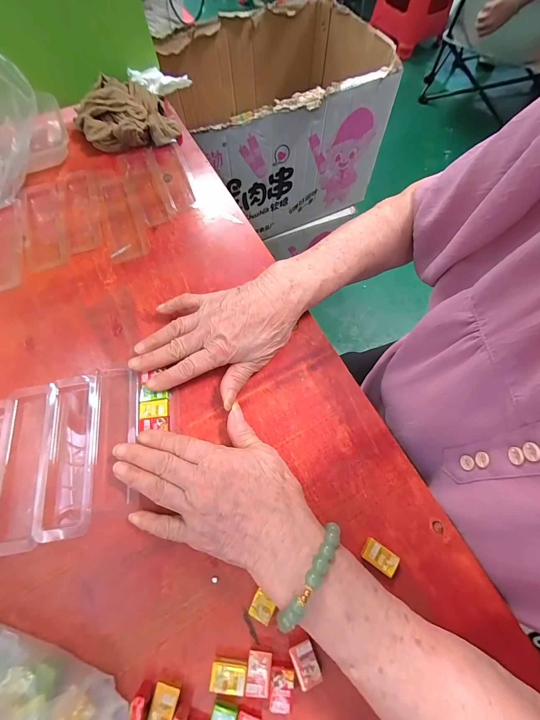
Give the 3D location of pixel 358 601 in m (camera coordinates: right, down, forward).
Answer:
(0.054, 0.147, 0.177)

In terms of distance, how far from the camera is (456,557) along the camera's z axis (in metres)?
0.24

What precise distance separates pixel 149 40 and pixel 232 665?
709 millimetres

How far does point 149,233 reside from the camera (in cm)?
35.7

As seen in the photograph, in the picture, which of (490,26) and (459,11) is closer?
(490,26)

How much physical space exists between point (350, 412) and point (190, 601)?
205 millimetres

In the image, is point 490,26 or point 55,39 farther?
point 490,26

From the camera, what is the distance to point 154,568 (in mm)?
237

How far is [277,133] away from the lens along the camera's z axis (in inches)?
22.30

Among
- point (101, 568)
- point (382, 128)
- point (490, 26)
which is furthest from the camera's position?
point (490, 26)

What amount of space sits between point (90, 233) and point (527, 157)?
16.51 inches

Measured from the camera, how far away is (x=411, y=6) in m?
1.54

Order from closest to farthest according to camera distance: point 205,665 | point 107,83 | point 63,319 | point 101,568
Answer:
point 205,665 → point 101,568 → point 63,319 → point 107,83

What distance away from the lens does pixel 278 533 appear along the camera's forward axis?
195mm

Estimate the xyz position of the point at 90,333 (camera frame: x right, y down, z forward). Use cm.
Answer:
(-19.3, -2.8, 31.2)

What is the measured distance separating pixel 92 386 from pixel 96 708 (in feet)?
0.77

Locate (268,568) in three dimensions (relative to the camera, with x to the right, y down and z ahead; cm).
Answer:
(-0.1, 13.6, 19.0)

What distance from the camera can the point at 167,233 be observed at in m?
0.36

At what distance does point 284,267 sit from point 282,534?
0.728 feet

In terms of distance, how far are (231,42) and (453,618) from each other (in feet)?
3.55

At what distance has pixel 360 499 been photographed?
256 mm

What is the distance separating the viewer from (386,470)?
0.866 ft

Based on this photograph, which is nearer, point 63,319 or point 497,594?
point 497,594
